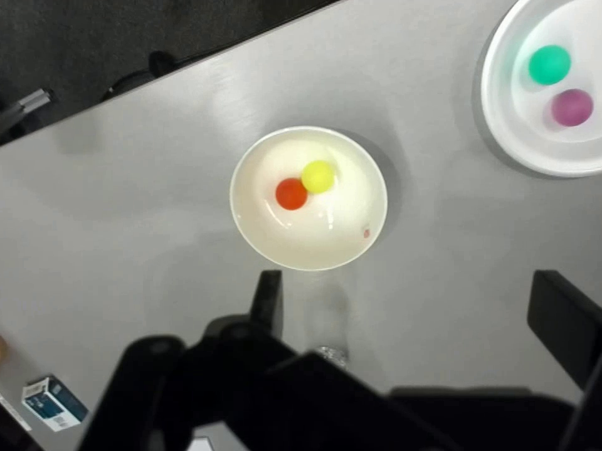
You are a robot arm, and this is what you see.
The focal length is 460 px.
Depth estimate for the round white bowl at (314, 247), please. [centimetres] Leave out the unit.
56.8

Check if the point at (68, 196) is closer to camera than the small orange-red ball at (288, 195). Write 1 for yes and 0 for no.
0

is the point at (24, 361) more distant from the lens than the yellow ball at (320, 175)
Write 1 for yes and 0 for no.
1

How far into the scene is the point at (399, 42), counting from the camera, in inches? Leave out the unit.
19.6

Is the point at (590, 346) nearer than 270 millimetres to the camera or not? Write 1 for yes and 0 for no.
1

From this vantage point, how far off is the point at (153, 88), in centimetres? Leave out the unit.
55.0

